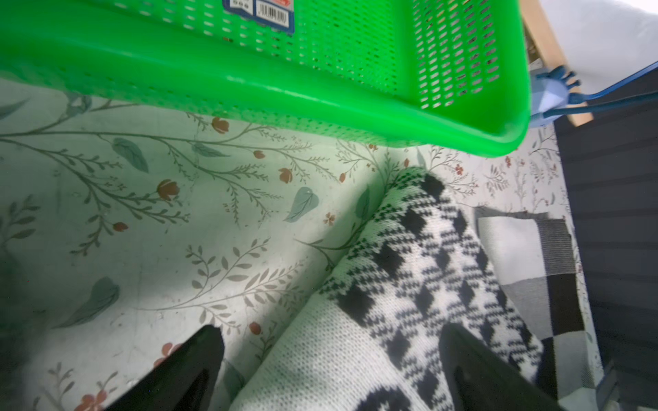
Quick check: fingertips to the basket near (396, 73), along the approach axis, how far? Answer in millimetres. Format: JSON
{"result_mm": 215}
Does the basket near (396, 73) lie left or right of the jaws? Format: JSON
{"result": "right"}
